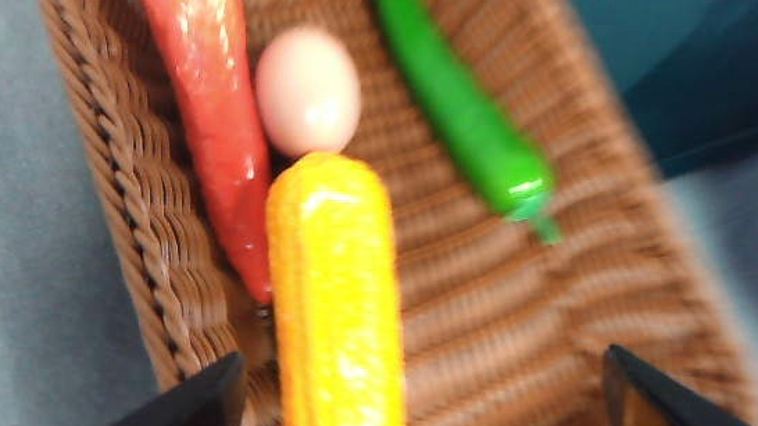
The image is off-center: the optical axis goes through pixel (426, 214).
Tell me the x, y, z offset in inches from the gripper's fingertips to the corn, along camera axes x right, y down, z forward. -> (-1.4, -0.9, 4.1)
